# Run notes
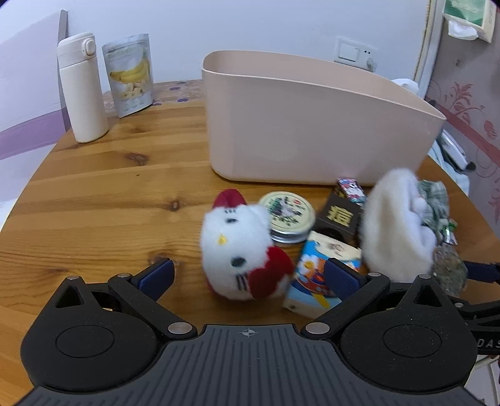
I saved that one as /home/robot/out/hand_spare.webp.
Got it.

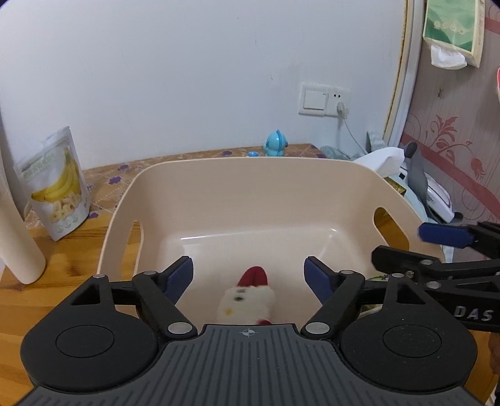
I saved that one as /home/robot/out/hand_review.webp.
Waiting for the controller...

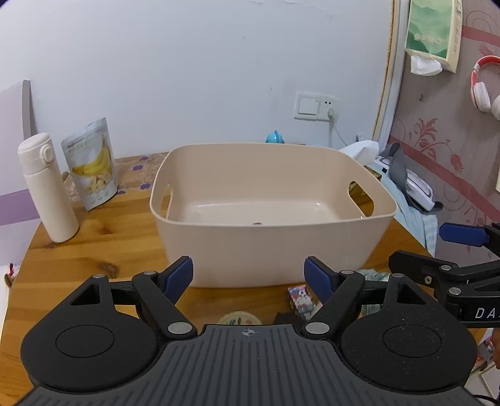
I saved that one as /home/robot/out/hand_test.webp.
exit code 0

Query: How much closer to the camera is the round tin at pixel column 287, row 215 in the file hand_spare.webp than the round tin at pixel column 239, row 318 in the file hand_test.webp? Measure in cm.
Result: 3.2 cm
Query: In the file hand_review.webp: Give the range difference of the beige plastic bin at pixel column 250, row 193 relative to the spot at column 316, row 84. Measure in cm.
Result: around -24.5 cm
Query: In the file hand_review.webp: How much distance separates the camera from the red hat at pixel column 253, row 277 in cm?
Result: around 26.8 cm
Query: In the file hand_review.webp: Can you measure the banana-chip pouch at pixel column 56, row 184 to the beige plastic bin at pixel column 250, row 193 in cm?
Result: around 30.3 cm
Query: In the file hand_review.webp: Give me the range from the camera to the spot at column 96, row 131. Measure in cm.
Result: around 43.2 cm
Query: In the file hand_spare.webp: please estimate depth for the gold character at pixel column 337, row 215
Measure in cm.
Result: around 18.5 cm
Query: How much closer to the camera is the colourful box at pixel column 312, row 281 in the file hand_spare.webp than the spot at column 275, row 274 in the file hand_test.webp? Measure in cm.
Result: 11.1 cm
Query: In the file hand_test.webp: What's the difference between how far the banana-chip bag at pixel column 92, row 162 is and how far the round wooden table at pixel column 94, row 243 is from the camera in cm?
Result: around 4.9 cm
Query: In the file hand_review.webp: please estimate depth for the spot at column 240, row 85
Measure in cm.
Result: around 49.4 cm
